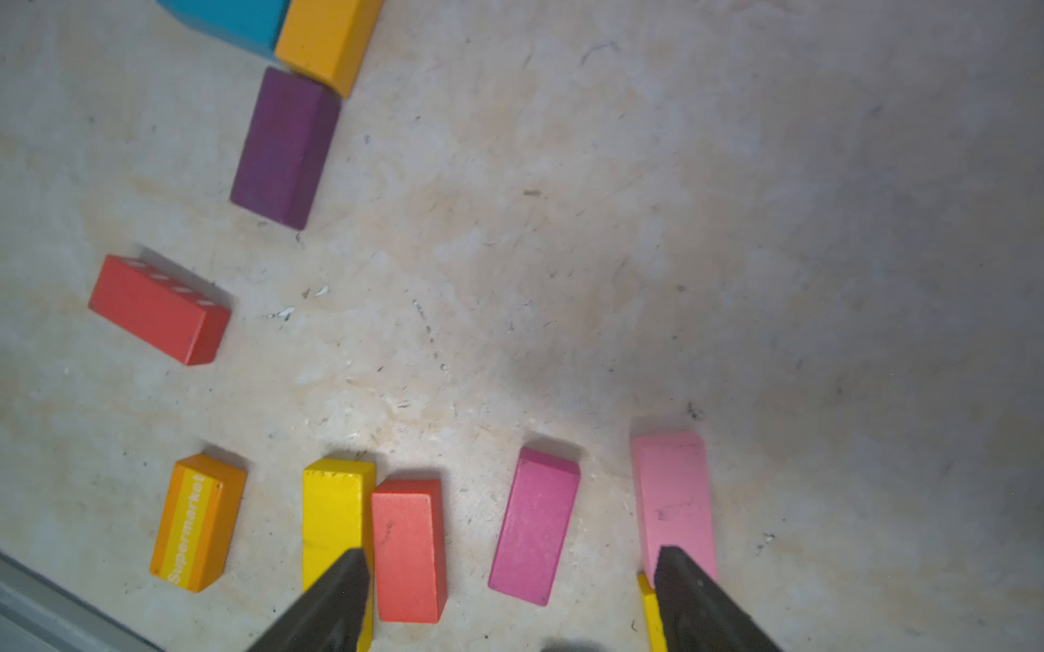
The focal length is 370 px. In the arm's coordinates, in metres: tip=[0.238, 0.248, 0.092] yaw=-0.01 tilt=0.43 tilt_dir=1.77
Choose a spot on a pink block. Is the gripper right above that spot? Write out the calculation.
Pink block: at (672, 497)
Where the gripper would land: (532, 459)
Error right in the image: about 0.059 m
Error up in the image: about -0.013 m
Image right, in the arm's axes = (cos(yaw), sin(yaw)) = (cos(-0.01), sin(-0.01)) = (1.000, -0.010)
Image up, in the arm's axes = (-sin(yaw), cos(yaw)) = (0.010, 1.000)
Move = error right * image right + error up * image up = 0.059 * (1.000, -0.010) + (-0.013) * (0.010, 1.000) = (0.059, -0.014) m
New position = tip + move = (0.238, 0.248) + (0.059, -0.014) = (0.297, 0.234) m
Length of the move = sqrt(0.059^2 + (-0.014)^2) = 0.061 m
Lined up (within 0.02 m)? 0.061 >= 0.02, so no
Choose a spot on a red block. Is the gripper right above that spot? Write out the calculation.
Red block: at (407, 550)
Where the gripper would land: (532, 459)
Error right in the image: about -0.058 m
Error up in the image: about -0.042 m
Image right, in the arm's axes = (cos(yaw), sin(yaw)) = (cos(-0.01), sin(-0.01)) = (1.000, -0.010)
Image up, in the arm's axes = (-sin(yaw), cos(yaw)) = (0.010, 1.000)
Move = error right * image right + error up * image up = -0.058 * (1.000, -0.010) + (-0.042) * (0.010, 1.000) = (-0.058, -0.041) m
New position = tip + move = (0.238, 0.248) + (-0.058, -0.041) = (0.180, 0.207) m
Length of the move = sqrt((-0.058)^2 + (-0.041)^2) = 0.071 m
Lined up (within 0.02 m)? 0.071 >= 0.02, so no
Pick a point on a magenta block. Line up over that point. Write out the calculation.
Magenta block: at (534, 525)
Where the gripper would land: (532, 459)
Error right in the image: about 0.000 m
Error up in the image: about -0.027 m
Image right, in the arm's axes = (cos(yaw), sin(yaw)) = (cos(-0.01), sin(-0.01)) = (1.000, -0.010)
Image up, in the arm's axes = (-sin(yaw), cos(yaw)) = (0.010, 1.000)
Move = error right * image right + error up * image up = 0.000 * (1.000, -0.010) + (-0.027) * (0.010, 1.000) = (0.000, -0.027) m
New position = tip + move = (0.238, 0.248) + (0.000, -0.027) = (0.238, 0.221) m
Length of the move = sqrt(0.000^2 + (-0.027)^2) = 0.027 m
Already lined up (within 0.02 m)? 0.027 >= 0.02, so no
